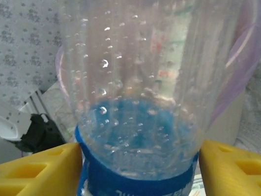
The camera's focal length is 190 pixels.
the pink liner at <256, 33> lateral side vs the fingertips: Right
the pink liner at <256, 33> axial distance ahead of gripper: 0.10 metres
